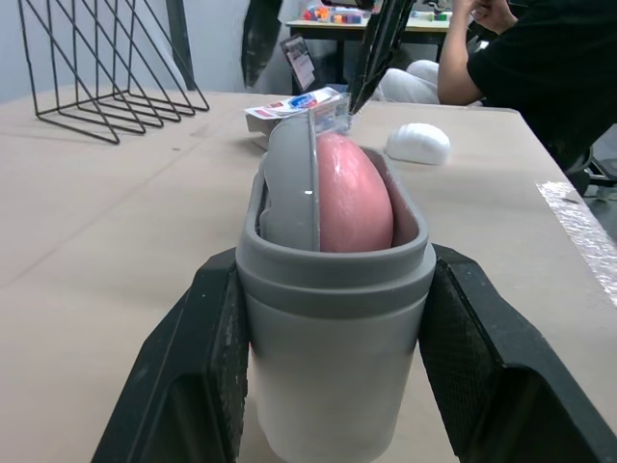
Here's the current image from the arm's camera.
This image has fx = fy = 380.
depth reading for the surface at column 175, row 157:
39.8 centimetres
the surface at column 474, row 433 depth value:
6.3 centimetres
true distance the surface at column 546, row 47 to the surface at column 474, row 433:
99.3 centimetres
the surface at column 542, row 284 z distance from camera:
23.1 centimetres
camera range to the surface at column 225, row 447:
6.4 centimetres
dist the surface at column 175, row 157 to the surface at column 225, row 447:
37.5 centimetres
